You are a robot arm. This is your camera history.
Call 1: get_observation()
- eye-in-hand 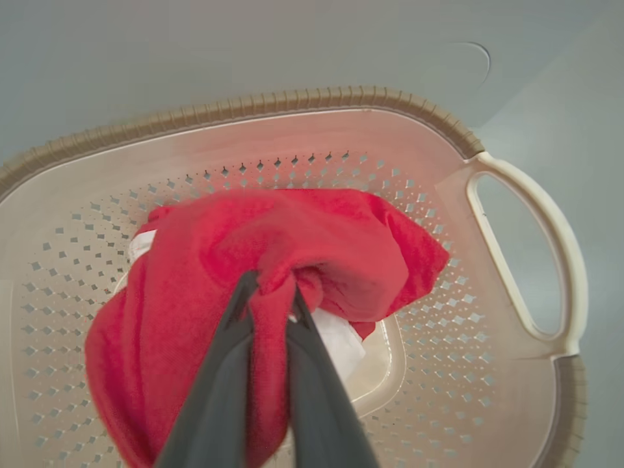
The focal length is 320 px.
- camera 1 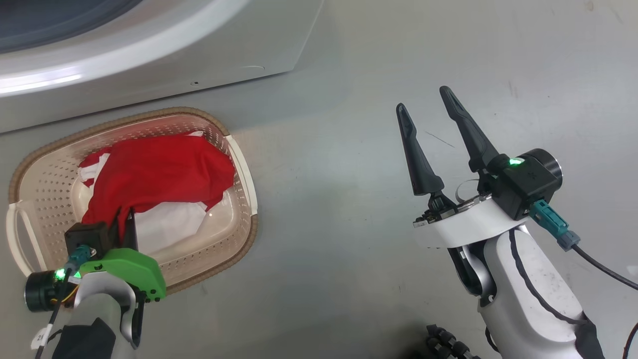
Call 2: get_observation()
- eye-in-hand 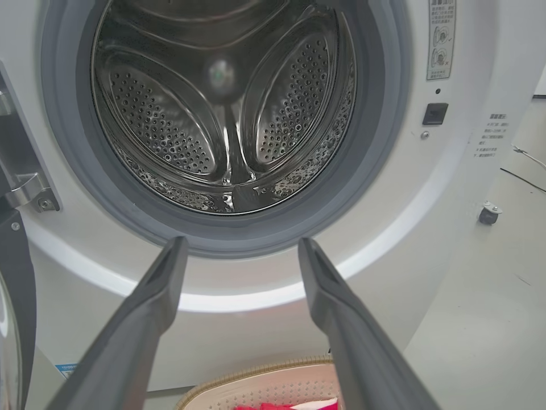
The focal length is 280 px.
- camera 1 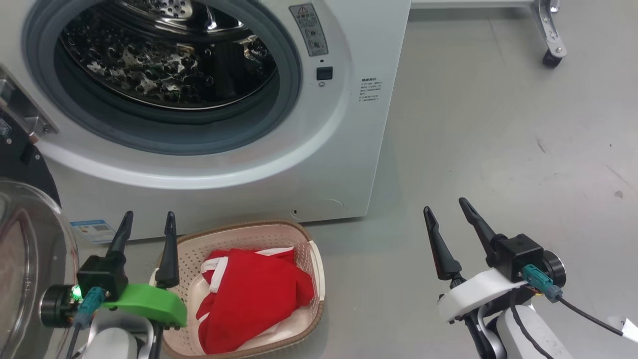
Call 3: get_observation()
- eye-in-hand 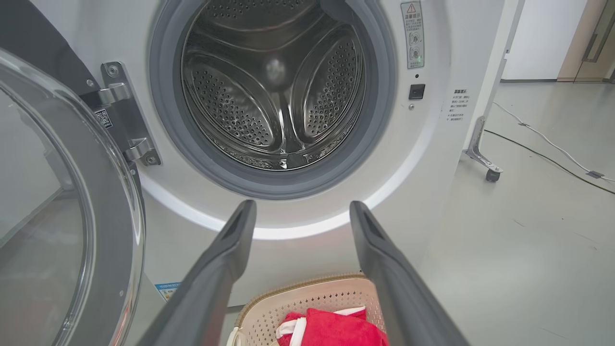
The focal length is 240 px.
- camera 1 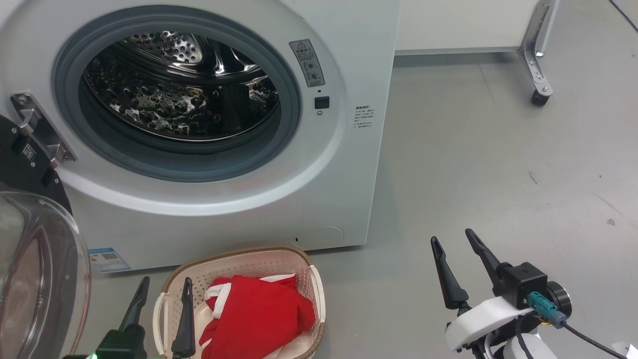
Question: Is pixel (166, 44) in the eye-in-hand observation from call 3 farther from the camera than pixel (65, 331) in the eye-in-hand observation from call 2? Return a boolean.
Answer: False

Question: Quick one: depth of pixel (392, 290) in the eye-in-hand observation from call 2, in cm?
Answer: 38.9 centimeters.

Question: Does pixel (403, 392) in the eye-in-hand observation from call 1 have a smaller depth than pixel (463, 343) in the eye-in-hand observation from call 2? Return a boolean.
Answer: True

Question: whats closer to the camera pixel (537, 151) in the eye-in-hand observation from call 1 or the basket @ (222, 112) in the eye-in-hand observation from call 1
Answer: The basket @ (222, 112) in the eye-in-hand observation from call 1.

